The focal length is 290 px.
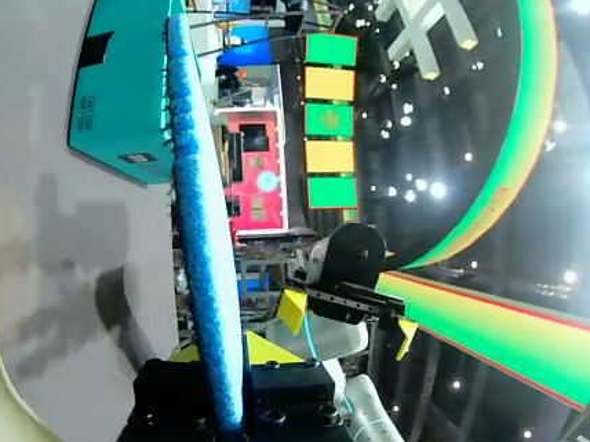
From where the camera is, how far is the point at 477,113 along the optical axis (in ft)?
13.435

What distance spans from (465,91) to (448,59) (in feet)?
2.506

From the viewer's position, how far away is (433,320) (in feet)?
14.508

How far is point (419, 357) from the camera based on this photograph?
496.6 cm

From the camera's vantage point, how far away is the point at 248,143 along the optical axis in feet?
21.442

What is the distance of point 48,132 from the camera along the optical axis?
0.245 meters

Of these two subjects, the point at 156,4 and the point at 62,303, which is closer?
the point at 62,303

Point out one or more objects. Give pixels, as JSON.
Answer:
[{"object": "insole", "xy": [196, 215]}]

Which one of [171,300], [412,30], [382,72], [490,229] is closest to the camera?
[171,300]

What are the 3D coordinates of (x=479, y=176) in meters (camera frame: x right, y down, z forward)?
(3.180, -0.749, 4.233)

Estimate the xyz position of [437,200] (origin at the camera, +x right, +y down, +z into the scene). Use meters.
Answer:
(2.766, -0.401, 5.141)

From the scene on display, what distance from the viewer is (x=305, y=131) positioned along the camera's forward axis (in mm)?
6760

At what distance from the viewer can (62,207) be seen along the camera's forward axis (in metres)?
0.286

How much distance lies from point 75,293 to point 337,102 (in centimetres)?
738.6

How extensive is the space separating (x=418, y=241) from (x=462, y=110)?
272.2 cm

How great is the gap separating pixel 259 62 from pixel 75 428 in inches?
291.01

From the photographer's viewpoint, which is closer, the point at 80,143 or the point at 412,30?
the point at 80,143

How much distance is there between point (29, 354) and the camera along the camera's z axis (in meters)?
0.183
